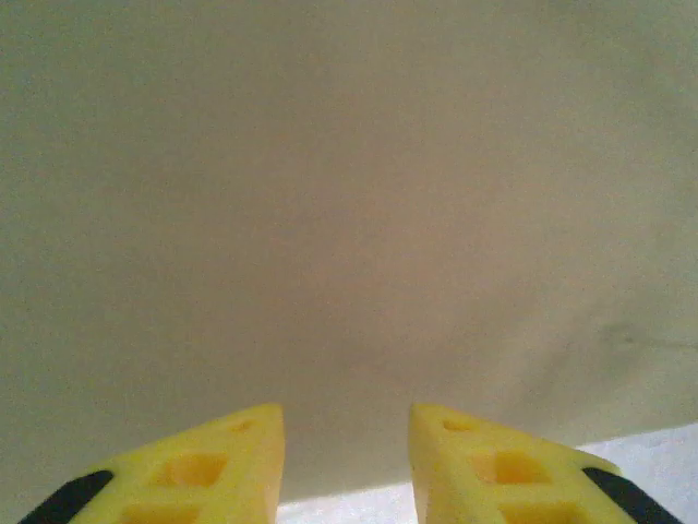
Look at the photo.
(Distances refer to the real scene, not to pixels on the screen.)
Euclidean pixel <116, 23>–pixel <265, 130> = 5 cm
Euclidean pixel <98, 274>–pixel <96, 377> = 4 cm
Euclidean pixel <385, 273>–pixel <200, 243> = 7 cm
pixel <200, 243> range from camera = 14 cm
